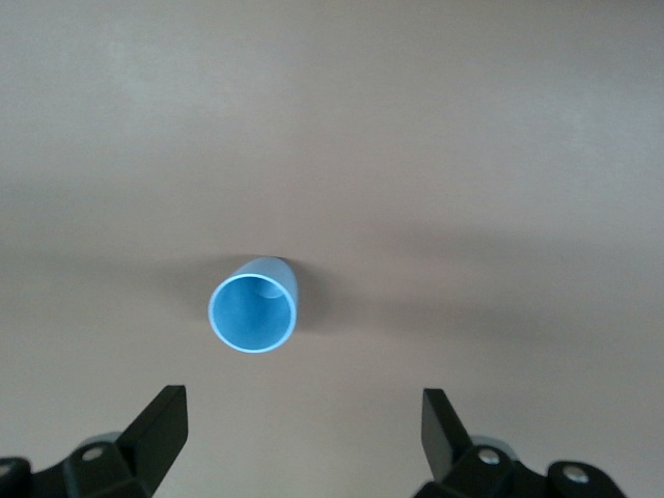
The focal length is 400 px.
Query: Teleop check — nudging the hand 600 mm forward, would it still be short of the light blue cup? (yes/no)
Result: No
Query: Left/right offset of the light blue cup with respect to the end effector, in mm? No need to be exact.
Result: 77 mm left
